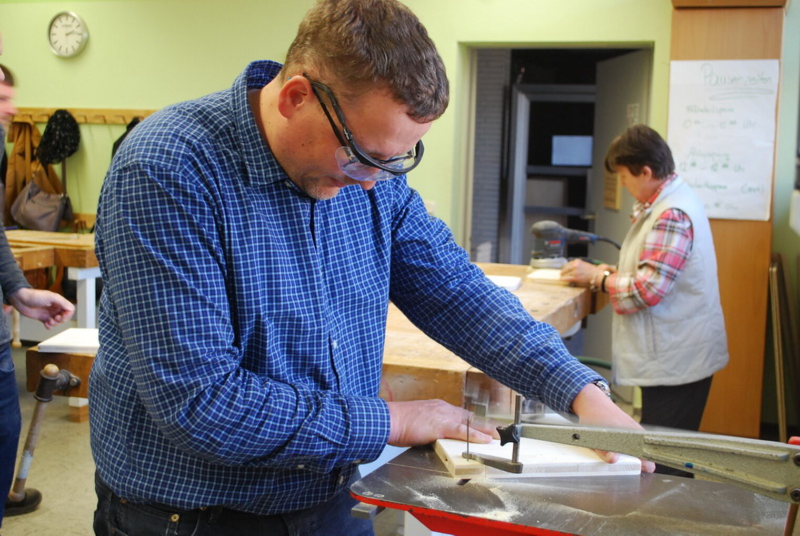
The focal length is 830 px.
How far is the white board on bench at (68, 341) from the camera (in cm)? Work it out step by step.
Edge pixels: (37, 344), (99, 345)
Physical size: about 17.9 cm
Size in pixels = sqrt((99 - 37)^2 + (345 - 344)^2) = 62 px
Depth = focal length * physical size / size in pixels = 830 * 17.9 / 62 = 239.6 cm
